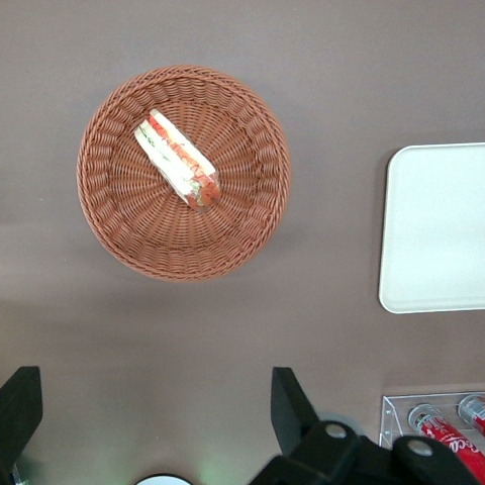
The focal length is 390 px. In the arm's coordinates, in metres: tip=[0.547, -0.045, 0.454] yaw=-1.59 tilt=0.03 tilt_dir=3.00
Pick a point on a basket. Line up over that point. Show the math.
Basket: at (135, 212)
Going straight down, the gripper lands at: (180, 224)
Error right in the image ≈ -0.066 m
Error up in the image ≈ 0.019 m
Image right, in the arm's axes = (cos(yaw), sin(yaw)) = (cos(-1.59), sin(-1.59)) = (-0.019, -1.000)
Image up, in the arm's axes = (-sin(yaw), cos(yaw)) = (1.000, -0.019)
Move = error right × image right + error up × image up = -0.066 × (-0.019, -1.000) + 0.019 × (1.000, -0.019) = (0.020, 0.066) m
New position = tip + move = (0.547, -0.045) + (0.020, 0.066) = (0.567, 0.021) m
Length of the move = √(0.020² + 0.066²) = 0.069 m
Lined up to begin with (within 0.02 m)? 0.069 ≥ 0.02, so no
